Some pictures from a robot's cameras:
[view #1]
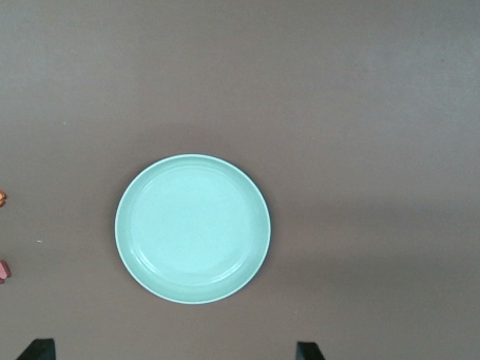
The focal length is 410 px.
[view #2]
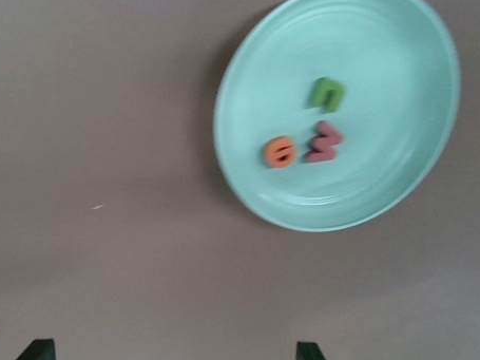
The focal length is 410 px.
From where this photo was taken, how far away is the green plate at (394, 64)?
About 0.326 m.
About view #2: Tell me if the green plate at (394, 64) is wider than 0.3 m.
No
